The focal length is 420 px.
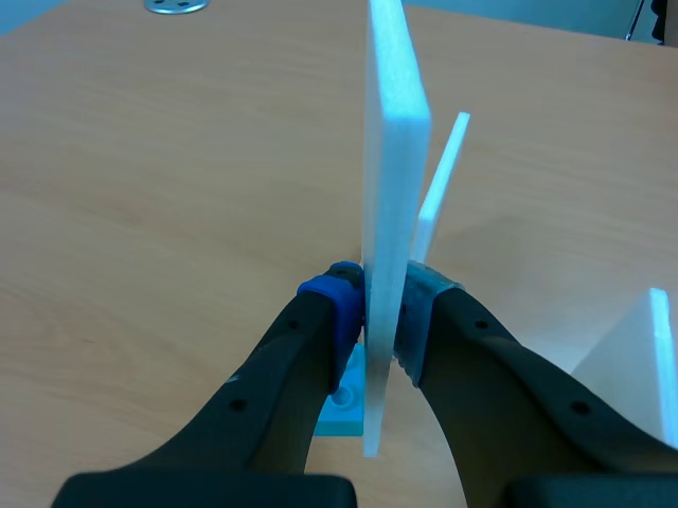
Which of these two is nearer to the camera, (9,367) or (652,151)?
(9,367)

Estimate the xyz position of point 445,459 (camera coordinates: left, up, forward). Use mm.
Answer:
(-48, -93, 194)

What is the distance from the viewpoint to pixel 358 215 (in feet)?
0.947

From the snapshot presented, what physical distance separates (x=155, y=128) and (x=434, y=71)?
10.47 inches

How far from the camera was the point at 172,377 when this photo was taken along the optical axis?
0.704 ft

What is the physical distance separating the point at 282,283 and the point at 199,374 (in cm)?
7.0

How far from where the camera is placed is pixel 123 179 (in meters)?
0.303

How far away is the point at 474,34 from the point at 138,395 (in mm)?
477

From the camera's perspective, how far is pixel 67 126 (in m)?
0.339

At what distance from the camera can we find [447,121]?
35.9 cm

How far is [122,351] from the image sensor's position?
22.2 centimetres

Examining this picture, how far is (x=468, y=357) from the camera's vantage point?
0.285 feet

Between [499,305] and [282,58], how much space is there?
32.3cm

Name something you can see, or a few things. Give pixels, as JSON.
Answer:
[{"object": "white card", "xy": [394, 159]}, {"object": "round grey disc", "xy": [175, 5]}]

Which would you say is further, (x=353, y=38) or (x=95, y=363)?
(x=353, y=38)

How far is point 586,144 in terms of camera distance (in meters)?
0.346

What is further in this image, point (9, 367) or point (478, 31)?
point (478, 31)

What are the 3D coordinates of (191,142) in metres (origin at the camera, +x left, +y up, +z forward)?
(0.121, 0.096, 0.331)
